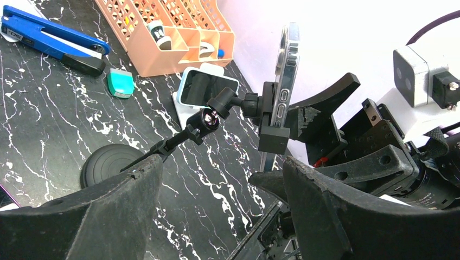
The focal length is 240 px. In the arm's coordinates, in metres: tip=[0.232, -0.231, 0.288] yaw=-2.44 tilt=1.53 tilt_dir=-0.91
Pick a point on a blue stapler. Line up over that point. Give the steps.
Blue stapler: pixel (77, 49)
Where the gripper would land: (89, 235)
Error right in the image ≈ -0.120 m
Error up in the image ≈ 0.282 m
Image right, in the arm's axes = (cos(yaw), sin(yaw)) = (cos(-2.44), sin(-2.44)) = (-0.764, -0.645)
Image up, in the arm's axes = (-sin(yaw), cos(yaw)) = (0.645, -0.764)
Move = error right × image right + error up × image up = -0.120 × (-0.764, -0.645) + 0.282 × (0.645, -0.764) = (0.274, -0.138) m
Goal = tip + move = (0.232, -0.231) + (0.274, -0.138) = (0.506, -0.369) m
Length of the move = √(0.274² + (-0.138)²) = 0.307 m
Lined up to begin with (within 0.02 m)? 0.307 ≥ 0.02, so no
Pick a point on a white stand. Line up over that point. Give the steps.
White stand: pixel (208, 69)
Where the gripper would land: (89, 235)
Error right in the image ≈ 0.092 m
Error up in the image ≈ 0.309 m
Image right, in the arm's axes = (cos(yaw), sin(yaw)) = (cos(-2.44), sin(-2.44)) = (-0.764, -0.645)
Image up, in the arm's axes = (-sin(yaw), cos(yaw)) = (0.645, -0.764)
Move = error right × image right + error up × image up = 0.092 × (-0.764, -0.645) + 0.309 × (0.645, -0.764) = (0.129, -0.295) m
Goal = tip + move = (0.232, -0.231) + (0.129, -0.295) = (0.361, -0.526) m
Length of the move = √(0.129² + (-0.295)²) = 0.322 m
Lined up to begin with (within 0.02 m)? 0.322 ≥ 0.02, so no
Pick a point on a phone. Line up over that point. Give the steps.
Phone: pixel (202, 85)
Where the gripper would land: (89, 235)
Error right in the image ≈ 0.095 m
Error up in the image ≈ 0.281 m
Image right, in the arm's axes = (cos(yaw), sin(yaw)) = (cos(-2.44), sin(-2.44)) = (-0.764, -0.645)
Image up, in the arm's axes = (-sin(yaw), cos(yaw)) = (0.645, -0.764)
Move = error right × image right + error up × image up = 0.095 × (-0.764, -0.645) + 0.281 × (0.645, -0.764) = (0.109, -0.276) m
Goal = tip + move = (0.232, -0.231) + (0.109, -0.276) = (0.341, -0.507) m
Length of the move = √(0.109² + (-0.276)²) = 0.297 m
Lined up to begin with (within 0.02 m)? 0.297 ≥ 0.02, so no
